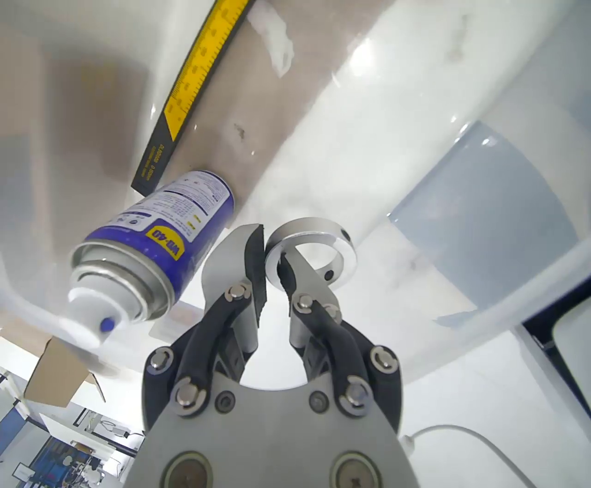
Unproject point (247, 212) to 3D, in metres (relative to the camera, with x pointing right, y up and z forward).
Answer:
(-0.024, 0.026, 0.168)

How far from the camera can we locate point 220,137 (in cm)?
14.0

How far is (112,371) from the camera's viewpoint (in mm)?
351

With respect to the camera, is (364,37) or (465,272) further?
(465,272)

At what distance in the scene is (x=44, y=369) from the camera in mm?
186

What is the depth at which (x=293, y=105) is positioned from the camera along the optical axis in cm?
12.7

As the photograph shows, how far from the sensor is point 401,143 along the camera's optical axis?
0.431 feet

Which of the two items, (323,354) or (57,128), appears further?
(57,128)

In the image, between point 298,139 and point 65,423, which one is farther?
point 65,423

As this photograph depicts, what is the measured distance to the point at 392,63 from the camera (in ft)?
0.364

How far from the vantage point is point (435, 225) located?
15.7 cm

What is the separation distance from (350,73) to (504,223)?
0.152 meters

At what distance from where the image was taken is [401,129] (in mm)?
127

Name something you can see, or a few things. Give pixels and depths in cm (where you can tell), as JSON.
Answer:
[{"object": "blue spray can", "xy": [162, 235], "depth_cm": 9.2}, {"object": "silver ring", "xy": [340, 264]}, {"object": "white bin", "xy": [416, 115], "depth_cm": 12.3}]

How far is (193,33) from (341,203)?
132mm

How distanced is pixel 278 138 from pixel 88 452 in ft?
9.429

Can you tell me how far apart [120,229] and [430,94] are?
0.551 feet

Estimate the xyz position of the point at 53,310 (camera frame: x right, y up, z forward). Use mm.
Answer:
(-123, -35, 112)
